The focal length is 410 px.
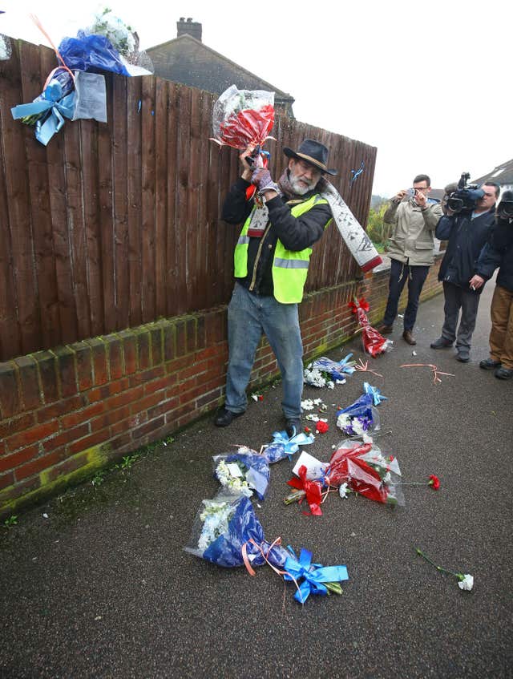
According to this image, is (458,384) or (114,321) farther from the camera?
(458,384)

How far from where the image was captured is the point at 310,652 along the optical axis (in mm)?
1680

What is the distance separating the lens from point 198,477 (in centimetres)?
263

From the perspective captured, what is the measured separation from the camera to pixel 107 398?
97.3 inches

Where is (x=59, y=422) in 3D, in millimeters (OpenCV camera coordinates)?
(-1091, 462, 2246)

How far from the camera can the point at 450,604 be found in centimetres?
193

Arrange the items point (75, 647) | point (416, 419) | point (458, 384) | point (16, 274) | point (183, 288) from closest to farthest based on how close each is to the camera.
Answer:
1. point (75, 647)
2. point (16, 274)
3. point (183, 288)
4. point (416, 419)
5. point (458, 384)

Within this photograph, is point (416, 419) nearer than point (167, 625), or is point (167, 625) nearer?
point (167, 625)

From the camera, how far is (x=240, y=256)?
2.92 meters

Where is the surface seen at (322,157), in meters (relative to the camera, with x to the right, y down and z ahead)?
(0.45, -1.23, 2.74)

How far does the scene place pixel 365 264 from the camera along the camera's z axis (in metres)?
2.99

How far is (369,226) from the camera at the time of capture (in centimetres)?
1247

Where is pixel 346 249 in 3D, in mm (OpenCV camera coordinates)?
(1065, -1060, 4785)

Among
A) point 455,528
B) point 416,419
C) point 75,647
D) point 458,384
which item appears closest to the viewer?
point 75,647

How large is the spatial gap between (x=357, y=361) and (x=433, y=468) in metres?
1.96

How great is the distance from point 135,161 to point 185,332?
1124mm

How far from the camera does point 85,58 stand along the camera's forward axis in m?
1.91

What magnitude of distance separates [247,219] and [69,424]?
178 cm

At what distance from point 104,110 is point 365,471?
2585mm

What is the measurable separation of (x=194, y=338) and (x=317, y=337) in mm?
1953

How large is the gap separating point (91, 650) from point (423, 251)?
5.22m

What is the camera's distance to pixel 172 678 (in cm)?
155

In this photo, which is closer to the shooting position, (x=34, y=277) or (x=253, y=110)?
(x=34, y=277)
